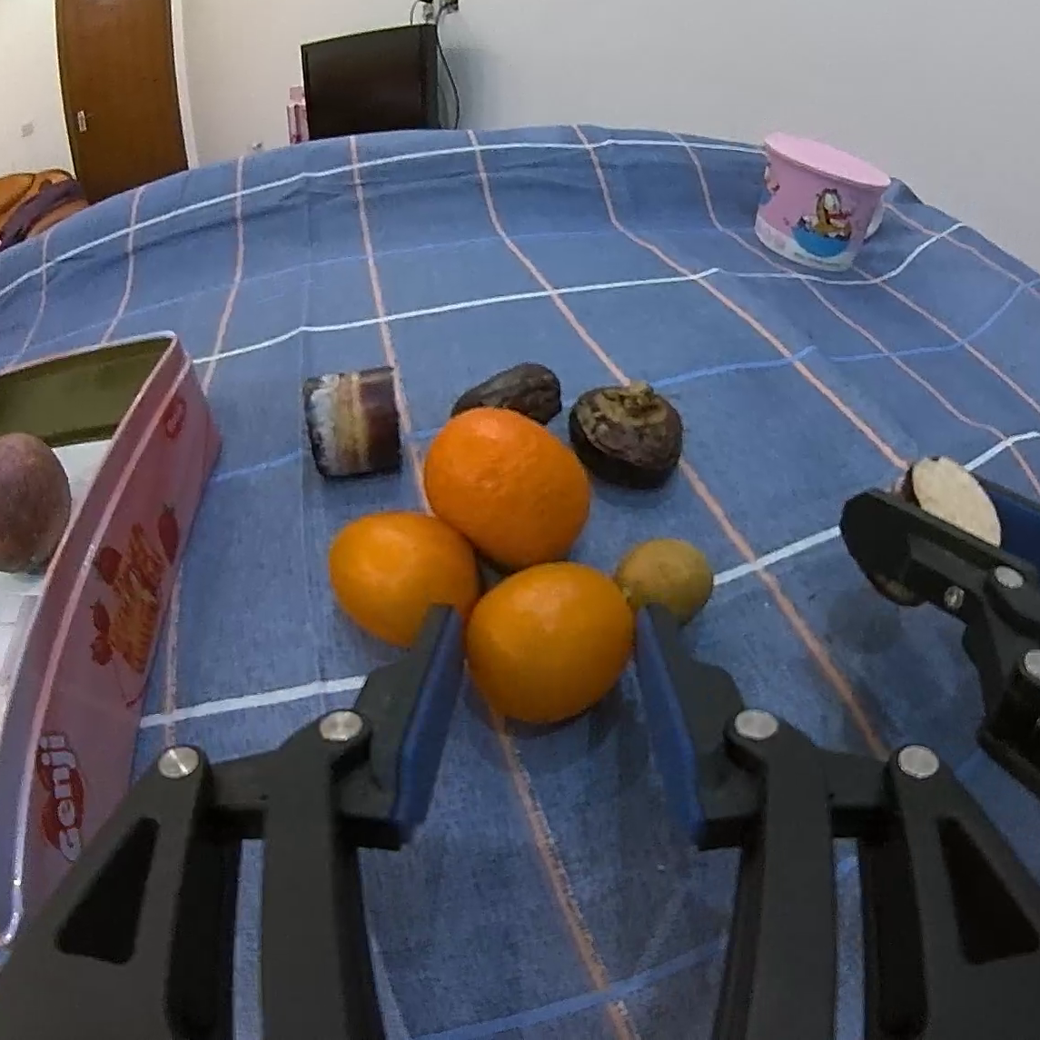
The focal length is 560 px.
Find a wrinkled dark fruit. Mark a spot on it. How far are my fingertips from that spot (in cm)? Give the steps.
Where the fingertips would meet: at (545, 625), depth ≈ 13.1 cm
Wrinkled dark fruit: at (529, 390), depth ≈ 17.6 cm
Forward = object depth - fingertip depth = 17.6 - 13.1 = 4.5 cm
Right of the fingertips ≈ -0.5 cm
Down from the fingertips ≈ -6.4 cm
Total distance = √(forward² + right² + down²) = √(4.5² + (-0.5)² + (-6.4)²) = 7.8 cm
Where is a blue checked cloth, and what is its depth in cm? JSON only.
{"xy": [549, 906], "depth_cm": 9.3}
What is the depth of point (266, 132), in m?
2.20
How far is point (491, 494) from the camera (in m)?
0.13
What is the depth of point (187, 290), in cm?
28.6
